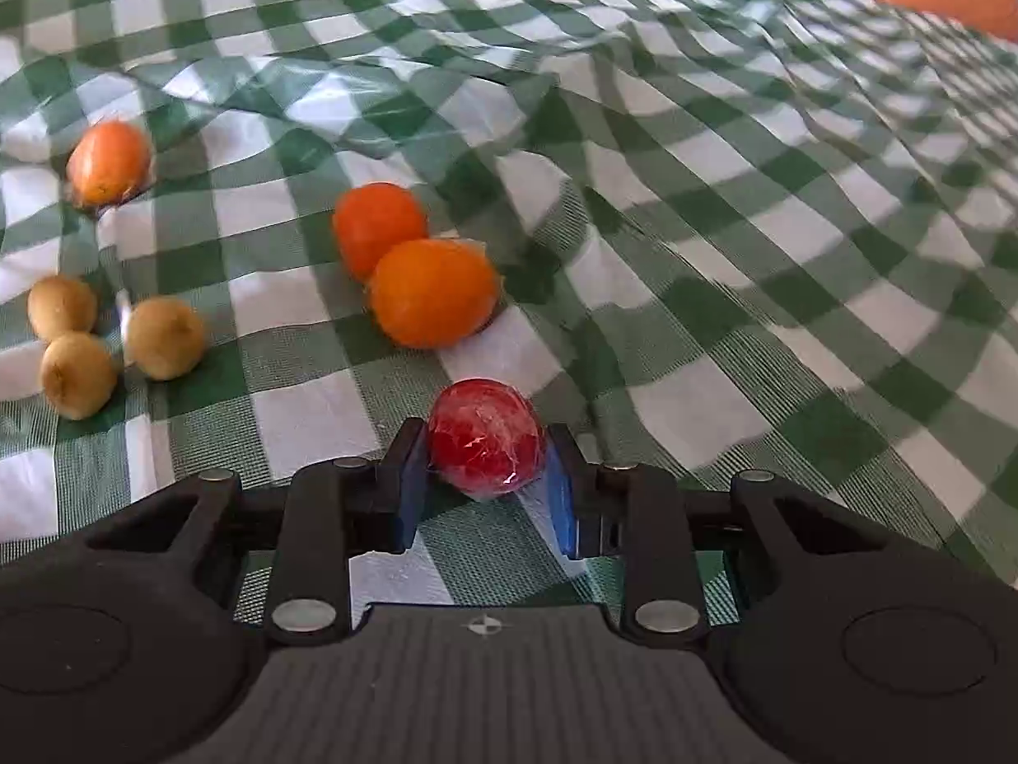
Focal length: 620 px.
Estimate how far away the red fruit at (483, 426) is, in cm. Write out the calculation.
Physical size ≈ 2.8 cm
Endpoints: (477, 379), (494, 497)
Size in the image = √((494 - 477)² + (497 - 379)²) = 119 px
Depth = focal length × physical size / size in the image = 620 × 2.8 / 119 = 14.6 cm
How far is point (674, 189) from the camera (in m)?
0.257
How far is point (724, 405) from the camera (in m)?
0.157
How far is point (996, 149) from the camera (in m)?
0.346
